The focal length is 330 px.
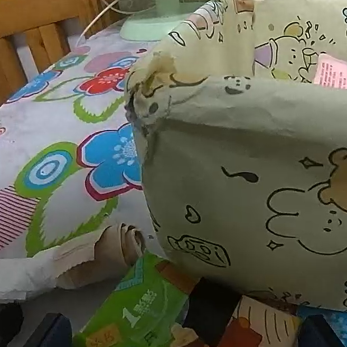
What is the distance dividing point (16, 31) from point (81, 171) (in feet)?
2.064

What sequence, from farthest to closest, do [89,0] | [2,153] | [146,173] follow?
[89,0], [2,153], [146,173]

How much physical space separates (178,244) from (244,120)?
5.9 centimetres

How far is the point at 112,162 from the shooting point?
0.224m

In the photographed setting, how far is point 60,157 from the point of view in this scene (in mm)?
239

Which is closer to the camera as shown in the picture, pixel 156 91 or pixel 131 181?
pixel 156 91

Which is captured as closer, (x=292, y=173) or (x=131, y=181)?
(x=292, y=173)

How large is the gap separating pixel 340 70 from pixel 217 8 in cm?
6.9

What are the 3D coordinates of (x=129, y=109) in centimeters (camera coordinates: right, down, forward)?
(-1.0, -1.5, 7.5)

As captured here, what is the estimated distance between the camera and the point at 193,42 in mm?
112

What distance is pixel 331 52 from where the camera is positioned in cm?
18.0

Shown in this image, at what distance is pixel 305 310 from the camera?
0.396ft

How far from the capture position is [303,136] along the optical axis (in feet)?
0.213

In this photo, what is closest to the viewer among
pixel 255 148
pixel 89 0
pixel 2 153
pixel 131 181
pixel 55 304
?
pixel 255 148

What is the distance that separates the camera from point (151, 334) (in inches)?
4.02

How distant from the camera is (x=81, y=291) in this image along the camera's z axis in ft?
0.480

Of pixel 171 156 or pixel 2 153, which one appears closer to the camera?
pixel 171 156

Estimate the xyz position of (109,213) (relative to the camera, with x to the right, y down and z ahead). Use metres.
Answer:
(-0.037, 0.023, 0.186)

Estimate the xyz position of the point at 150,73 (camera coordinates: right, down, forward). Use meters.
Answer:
(-0.005, -0.024, 0.075)

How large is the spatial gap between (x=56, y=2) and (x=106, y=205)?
58.1cm

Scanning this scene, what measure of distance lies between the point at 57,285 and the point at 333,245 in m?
0.118

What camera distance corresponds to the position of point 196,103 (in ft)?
0.223

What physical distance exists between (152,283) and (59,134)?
18.9cm
